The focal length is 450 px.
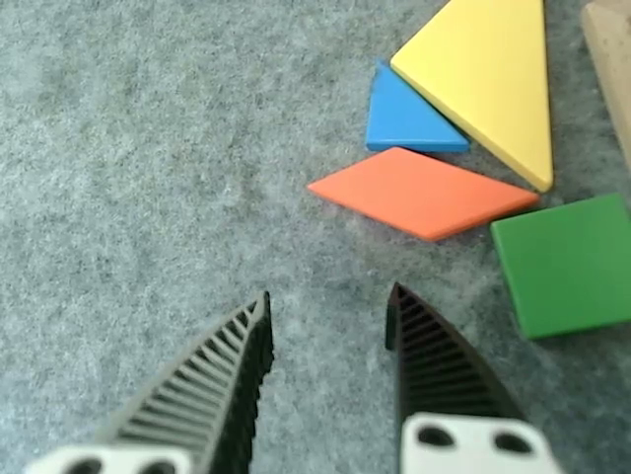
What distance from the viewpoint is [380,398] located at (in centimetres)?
14.1

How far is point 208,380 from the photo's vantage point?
0.092m

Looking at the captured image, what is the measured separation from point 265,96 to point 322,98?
0.077ft

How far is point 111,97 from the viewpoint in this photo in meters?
0.197

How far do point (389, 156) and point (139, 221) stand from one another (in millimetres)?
104

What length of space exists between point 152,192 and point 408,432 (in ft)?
0.472

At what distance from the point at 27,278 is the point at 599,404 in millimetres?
215

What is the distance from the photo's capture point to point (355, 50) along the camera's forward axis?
0.539ft

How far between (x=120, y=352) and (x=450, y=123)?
0.145 meters

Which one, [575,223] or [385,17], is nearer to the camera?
[575,223]

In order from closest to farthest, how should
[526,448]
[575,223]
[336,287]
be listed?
[526,448]
[575,223]
[336,287]

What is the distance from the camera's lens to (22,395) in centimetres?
18.5

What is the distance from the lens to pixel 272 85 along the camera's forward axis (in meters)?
0.173

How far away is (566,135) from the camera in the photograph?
5.29 inches

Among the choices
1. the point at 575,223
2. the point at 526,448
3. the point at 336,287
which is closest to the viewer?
the point at 526,448

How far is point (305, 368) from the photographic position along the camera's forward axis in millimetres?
150

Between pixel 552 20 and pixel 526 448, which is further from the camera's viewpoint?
pixel 552 20

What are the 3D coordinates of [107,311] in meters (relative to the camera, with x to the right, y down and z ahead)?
(-0.079, 0.031, 0.179)

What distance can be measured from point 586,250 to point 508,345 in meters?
0.035

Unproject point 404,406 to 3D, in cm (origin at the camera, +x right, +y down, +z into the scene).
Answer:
(1.8, 3.2, 8.3)

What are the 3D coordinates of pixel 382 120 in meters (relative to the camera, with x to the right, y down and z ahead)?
(0.025, -0.037, 0.146)

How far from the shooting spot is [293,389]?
15.0 centimetres

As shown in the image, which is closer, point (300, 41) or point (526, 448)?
point (526, 448)
